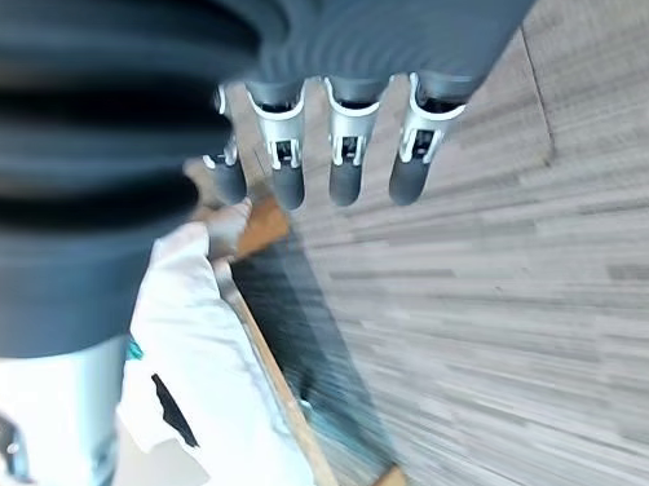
Input: Tell me how far it is between the spot at pixel x=22, y=166 and the spot at pixel x=148, y=181.
A: 21 millimeters
B: 41 millimeters
C: 6 millimeters
D: 11 millimeters
Output: A
Input: Say which is nearer to the lens: the spot at pixel x=506, y=190 or the spot at pixel x=148, y=181.
A: the spot at pixel x=148, y=181
B: the spot at pixel x=506, y=190
Output: A
Input: How much distance separates the camera from the spot at pixel x=22, y=166?
A: 32 millimeters
B: 17 millimeters
C: 58 millimeters
Output: C
Input: camera to the spot at pixel x=565, y=160 distance pls
A: 1429 millimeters
B: 2932 millimeters
C: 696 millimeters
Output: C
